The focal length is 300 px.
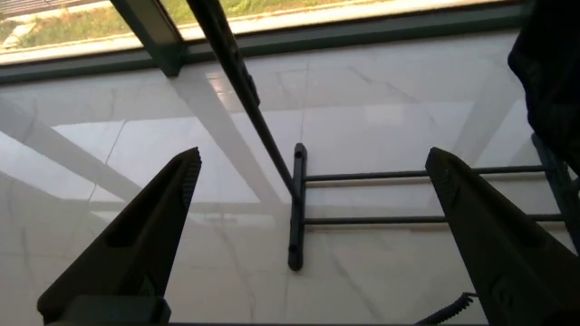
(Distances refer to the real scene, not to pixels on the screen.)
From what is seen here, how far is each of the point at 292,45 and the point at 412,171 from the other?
1.774 ft

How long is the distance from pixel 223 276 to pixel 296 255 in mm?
173

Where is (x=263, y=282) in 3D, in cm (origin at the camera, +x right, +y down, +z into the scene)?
(-5.5, 25.8, 64.1)

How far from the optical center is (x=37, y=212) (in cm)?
83.5

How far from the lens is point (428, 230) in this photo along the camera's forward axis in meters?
0.627

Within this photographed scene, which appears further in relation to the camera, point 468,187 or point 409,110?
point 409,110

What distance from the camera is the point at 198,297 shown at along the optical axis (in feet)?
2.114

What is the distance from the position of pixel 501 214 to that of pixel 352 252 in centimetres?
50.7

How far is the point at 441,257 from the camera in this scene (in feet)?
1.961

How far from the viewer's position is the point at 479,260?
0.542 feet

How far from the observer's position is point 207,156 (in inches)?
32.96

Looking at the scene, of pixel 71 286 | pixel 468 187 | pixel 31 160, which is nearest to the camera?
pixel 71 286

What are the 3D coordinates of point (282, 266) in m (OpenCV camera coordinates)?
(-0.014, 0.228, 0.650)

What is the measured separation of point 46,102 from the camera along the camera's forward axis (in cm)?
108.5

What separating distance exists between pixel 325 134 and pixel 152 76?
67.6 cm

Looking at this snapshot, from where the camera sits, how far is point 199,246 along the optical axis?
70.6cm

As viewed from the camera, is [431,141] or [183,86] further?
[183,86]

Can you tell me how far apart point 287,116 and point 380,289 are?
1.593 ft

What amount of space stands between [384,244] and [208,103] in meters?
0.644

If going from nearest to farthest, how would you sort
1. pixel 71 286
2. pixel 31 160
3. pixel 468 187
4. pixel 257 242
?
1. pixel 71 286
2. pixel 468 187
3. pixel 257 242
4. pixel 31 160

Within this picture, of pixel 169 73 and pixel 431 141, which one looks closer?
pixel 431 141

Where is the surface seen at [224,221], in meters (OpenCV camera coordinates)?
(-0.157, 0.144, 0.727)

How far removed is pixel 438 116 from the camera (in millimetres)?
728
